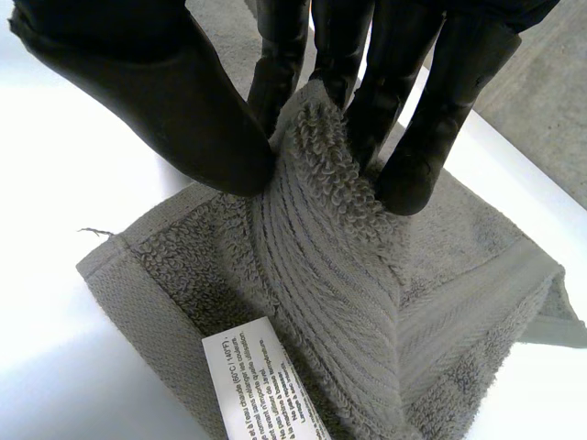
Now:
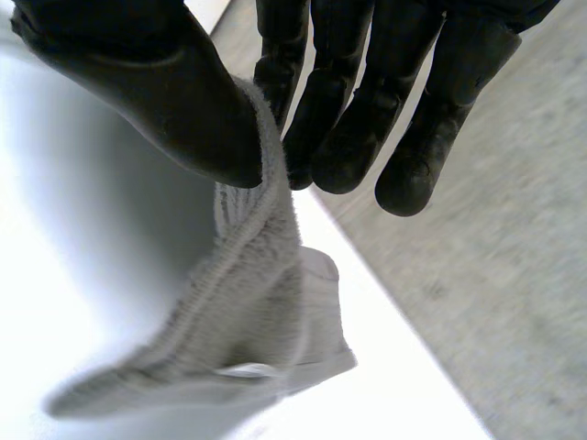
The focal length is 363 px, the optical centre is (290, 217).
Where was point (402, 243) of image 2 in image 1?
[565, 120]
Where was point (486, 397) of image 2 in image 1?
out of view
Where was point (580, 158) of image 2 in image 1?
out of view
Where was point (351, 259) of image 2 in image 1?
[506, 146]
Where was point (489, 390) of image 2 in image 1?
out of view
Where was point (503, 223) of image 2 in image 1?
out of view
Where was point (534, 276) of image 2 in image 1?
out of view
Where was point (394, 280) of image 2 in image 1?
[557, 161]
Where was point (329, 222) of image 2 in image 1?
[474, 114]
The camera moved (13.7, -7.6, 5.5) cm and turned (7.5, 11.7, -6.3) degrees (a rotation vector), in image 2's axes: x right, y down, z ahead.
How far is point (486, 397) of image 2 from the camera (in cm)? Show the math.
Match in image 1: out of view, so can't triangulate
Depth ≈ 53.7 cm
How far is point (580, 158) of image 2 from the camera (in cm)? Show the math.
Match in image 1: out of view, so can't triangulate
Depth ≈ 47.5 cm
